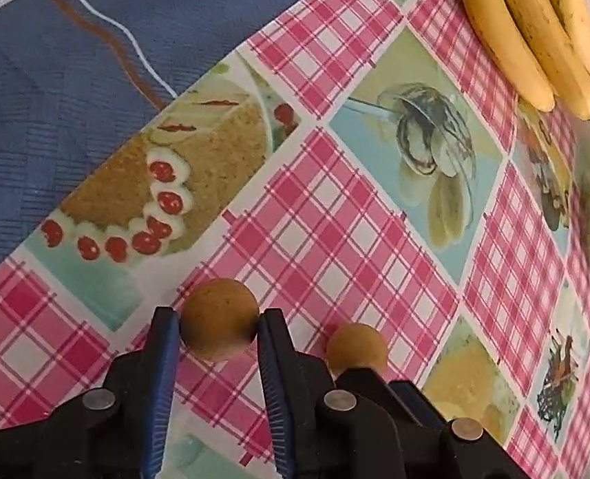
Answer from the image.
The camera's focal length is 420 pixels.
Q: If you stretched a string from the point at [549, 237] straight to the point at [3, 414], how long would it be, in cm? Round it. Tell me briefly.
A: distance from the point at [549, 237] to the point at [3, 414] is roughly 37 cm
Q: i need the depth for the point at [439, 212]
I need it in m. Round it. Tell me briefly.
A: Relative to the camera, the point at [439, 212] sits at a depth of 0.22 m.
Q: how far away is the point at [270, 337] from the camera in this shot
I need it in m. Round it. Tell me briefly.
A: The depth of the point at [270, 337] is 0.11 m.
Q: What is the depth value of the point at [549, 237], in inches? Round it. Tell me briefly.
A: The distance between the lens and the point at [549, 237] is 12 in.
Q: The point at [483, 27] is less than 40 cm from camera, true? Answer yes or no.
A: yes
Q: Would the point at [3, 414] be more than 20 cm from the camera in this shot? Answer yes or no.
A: no
